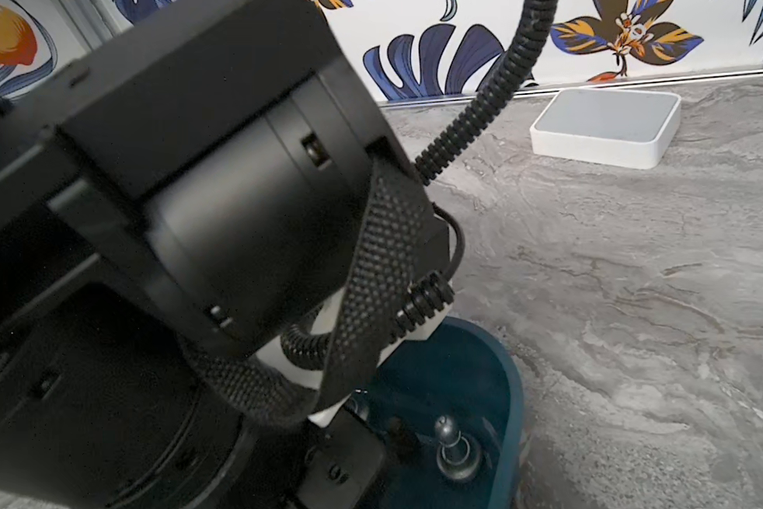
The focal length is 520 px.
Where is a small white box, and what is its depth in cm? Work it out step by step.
Location: (599, 124)
Edges: (532, 124), (675, 131)
Span in pixels = √((675 - 532)² + (131 - 124)²) = 143 px
Physical span ≈ 11.2 cm
Depth = focal length × physical span / span in pixels = 520 × 11.2 / 143 = 40.7 cm
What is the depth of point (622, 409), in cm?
28.2
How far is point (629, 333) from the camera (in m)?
0.312
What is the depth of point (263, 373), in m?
0.142
